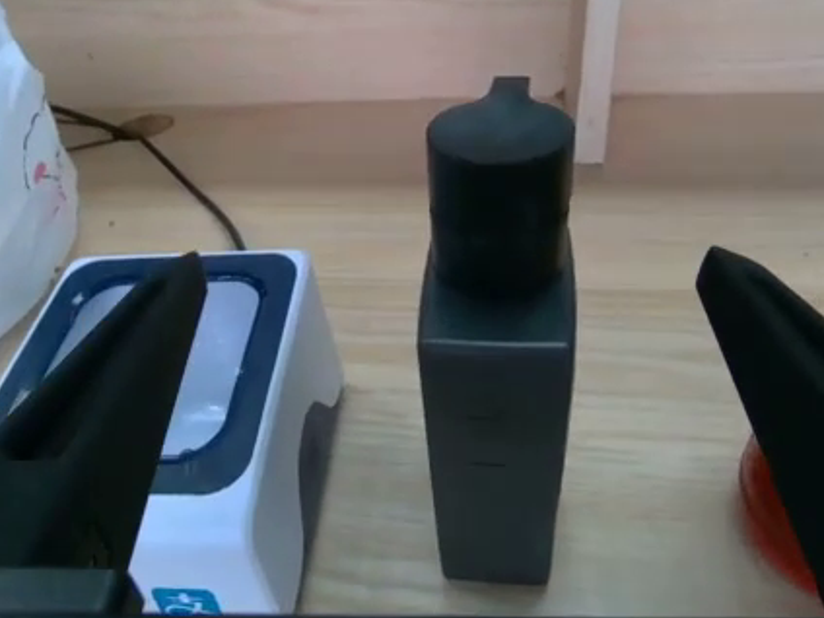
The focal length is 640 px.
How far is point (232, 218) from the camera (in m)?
0.385
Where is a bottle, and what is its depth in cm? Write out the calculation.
Pixel: (496, 329)
Opposite edges: (418, 331), (574, 331)
Size in pixels = 574 − 418 = 156 px
Actual size ≈ 3.3 cm
Distance from the camera = focal length × actual size ÷ size in pixels = 640 × 3.3 ÷ 156 = 13.5 cm
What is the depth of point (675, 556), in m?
0.202
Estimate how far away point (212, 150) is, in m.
0.457
